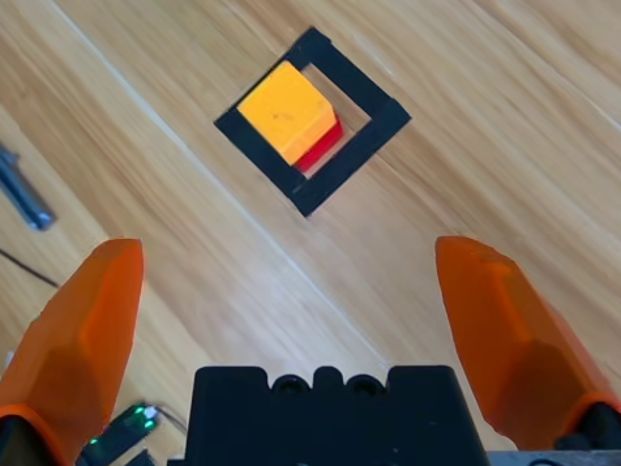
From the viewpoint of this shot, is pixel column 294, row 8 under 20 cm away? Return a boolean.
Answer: False
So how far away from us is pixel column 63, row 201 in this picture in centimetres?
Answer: Roughly 39.2 cm.
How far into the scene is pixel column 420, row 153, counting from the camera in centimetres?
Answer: Roughly 36.0 cm.
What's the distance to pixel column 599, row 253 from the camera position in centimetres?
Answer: Roughly 34.1 cm.
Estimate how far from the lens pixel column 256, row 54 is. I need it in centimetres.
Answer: Roughly 38.2 cm.
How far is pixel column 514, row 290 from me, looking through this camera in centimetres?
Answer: Roughly 11.7 cm.
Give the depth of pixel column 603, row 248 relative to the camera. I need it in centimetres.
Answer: Roughly 34.0 cm.
